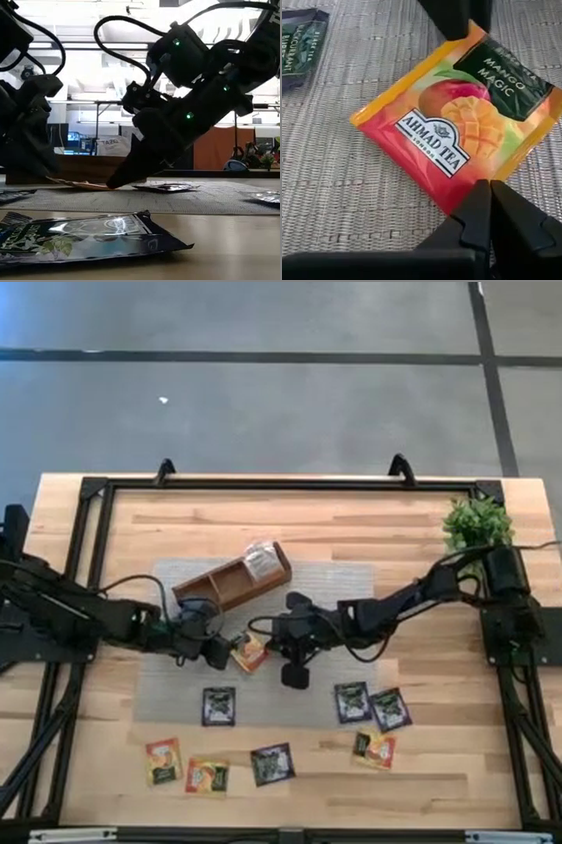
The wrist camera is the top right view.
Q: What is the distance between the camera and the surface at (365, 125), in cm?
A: 12.2 cm.
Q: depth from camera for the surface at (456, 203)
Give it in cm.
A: 10.6 cm.
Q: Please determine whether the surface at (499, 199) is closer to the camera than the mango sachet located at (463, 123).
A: Yes.
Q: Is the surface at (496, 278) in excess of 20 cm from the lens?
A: No.
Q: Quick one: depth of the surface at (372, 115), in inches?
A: 4.9 in.
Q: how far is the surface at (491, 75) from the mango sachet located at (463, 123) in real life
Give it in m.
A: 0.027 m.
